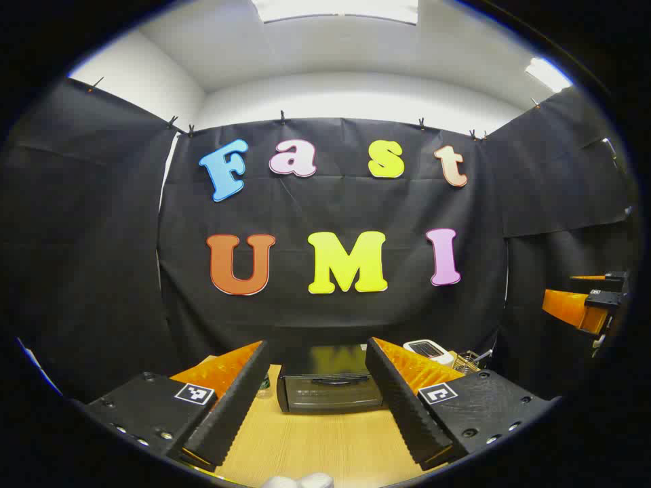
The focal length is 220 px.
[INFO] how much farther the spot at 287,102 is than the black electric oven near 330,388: 626 mm
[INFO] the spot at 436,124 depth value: 1007 mm
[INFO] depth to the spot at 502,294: 746 mm
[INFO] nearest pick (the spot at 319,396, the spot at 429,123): the spot at 319,396
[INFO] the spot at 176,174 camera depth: 853 mm
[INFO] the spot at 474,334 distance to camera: 768 mm
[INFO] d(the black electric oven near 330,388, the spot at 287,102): 1491 mm
